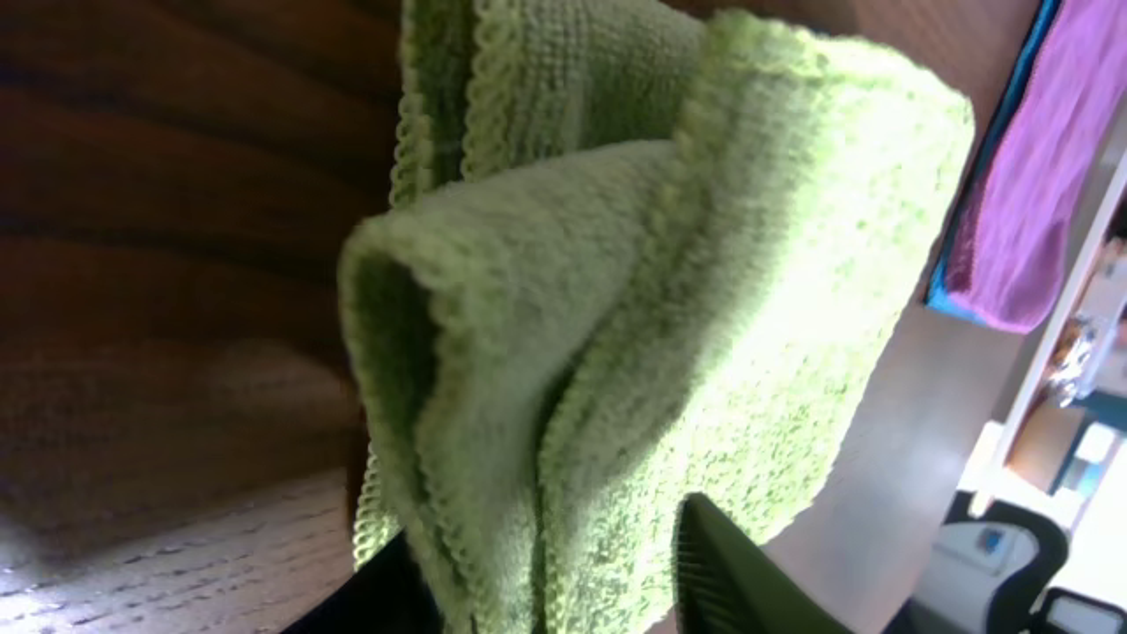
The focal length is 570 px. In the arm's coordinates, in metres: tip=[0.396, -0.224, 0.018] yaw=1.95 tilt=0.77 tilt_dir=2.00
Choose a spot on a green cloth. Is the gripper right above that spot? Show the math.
Green cloth: at (624, 302)
Where the gripper would land: (562, 520)
Gap right in the image ≈ 0.012 m
Gap up in the image ≈ 0.036 m
Image right, in the arm's axes = (cos(yaw), sin(yaw)) = (cos(1.95), sin(1.95)) = (-0.370, 0.929)
Image up, in the arm's axes = (-sin(yaw), cos(yaw)) = (-0.929, -0.370)
Move = gap right × image right + gap up × image up = 0.012 × (-0.370, 0.929) + 0.036 × (-0.929, -0.370) = (-0.038, -0.002) m
Goal = tip + move = (0.396, -0.224) + (-0.038, -0.002) = (0.358, -0.226) m
Length of the move = √((-0.038)² + (-0.002)²) = 0.038 m
Lined up (within 0.02 m)? 0.038 ≥ 0.02, so no
